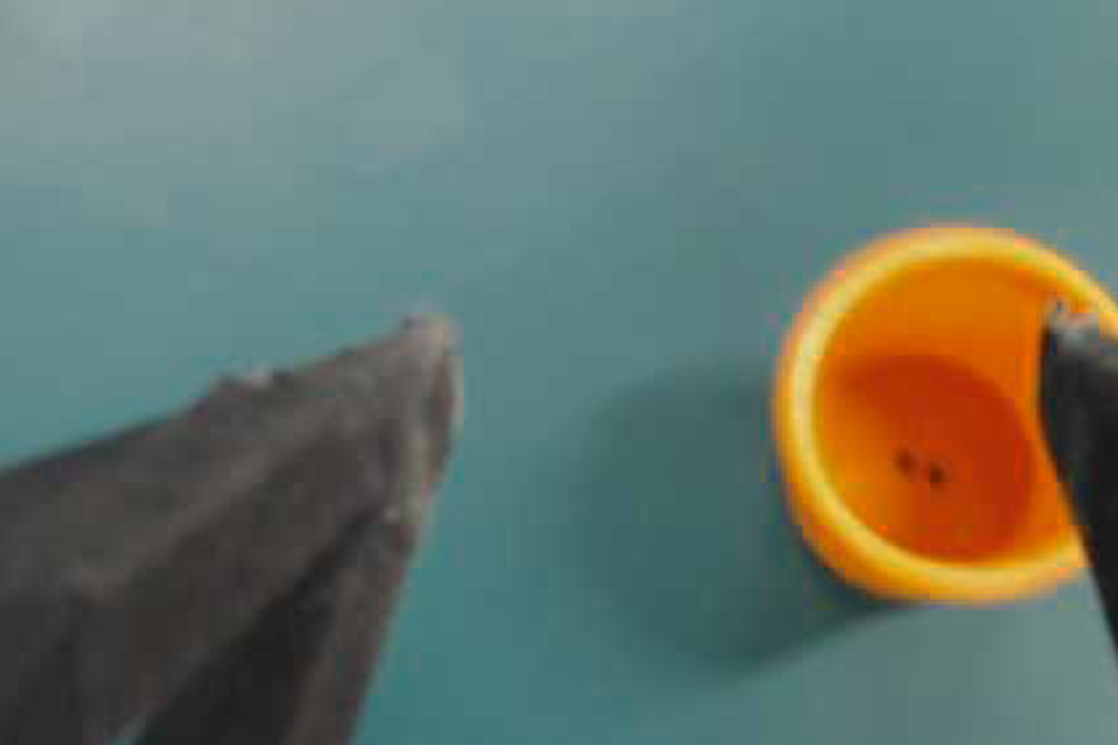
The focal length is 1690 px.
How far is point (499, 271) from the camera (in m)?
0.339
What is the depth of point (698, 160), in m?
0.349
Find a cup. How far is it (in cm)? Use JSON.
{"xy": [928, 422], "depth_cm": 31.5}
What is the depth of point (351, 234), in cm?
34.2
